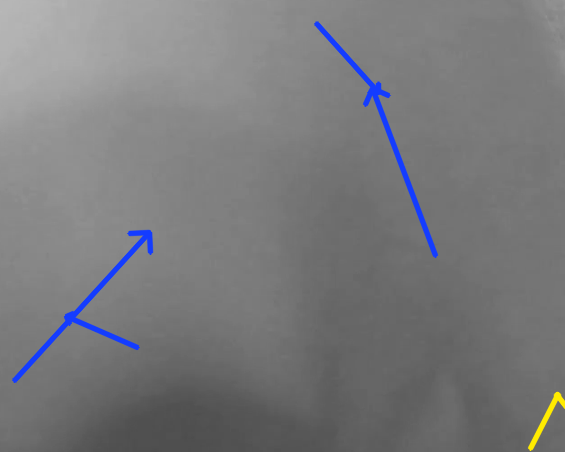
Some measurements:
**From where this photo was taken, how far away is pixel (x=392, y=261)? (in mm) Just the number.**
83

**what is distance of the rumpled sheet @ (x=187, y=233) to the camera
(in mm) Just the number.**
75

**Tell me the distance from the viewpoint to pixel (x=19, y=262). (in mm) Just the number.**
64

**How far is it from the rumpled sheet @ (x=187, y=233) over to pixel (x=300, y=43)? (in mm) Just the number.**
31

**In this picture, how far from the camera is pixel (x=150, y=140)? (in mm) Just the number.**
72

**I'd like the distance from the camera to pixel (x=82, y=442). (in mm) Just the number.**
68

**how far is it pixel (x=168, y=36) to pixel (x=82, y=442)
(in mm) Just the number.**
52

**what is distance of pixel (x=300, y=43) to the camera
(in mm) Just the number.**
81

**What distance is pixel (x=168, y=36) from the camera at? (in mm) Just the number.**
74

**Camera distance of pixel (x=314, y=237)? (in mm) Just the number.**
81

